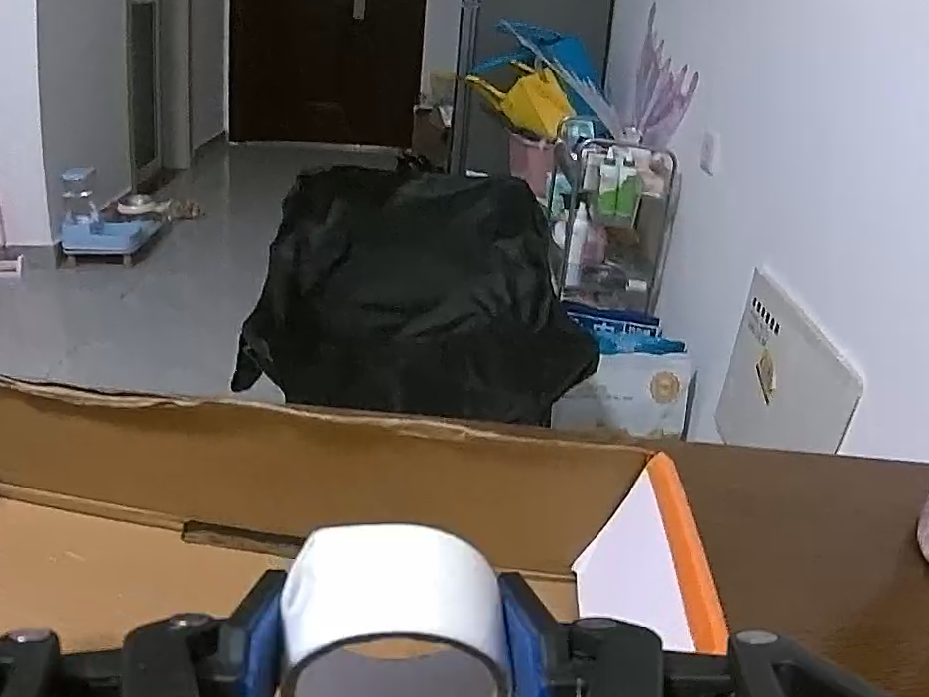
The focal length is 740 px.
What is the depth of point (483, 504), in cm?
28.7
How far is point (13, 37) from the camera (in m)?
2.028
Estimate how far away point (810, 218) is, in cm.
100.5
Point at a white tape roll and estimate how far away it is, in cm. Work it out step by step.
Pixel: (361, 588)
Opposite edges: (285, 639), (505, 639)
Size in the image = 505 - 285 = 220 px
Real size ~ 3.5 cm
Distance = focal length * real size / size in the image = 740 * 3.5 / 220 = 11.8 cm
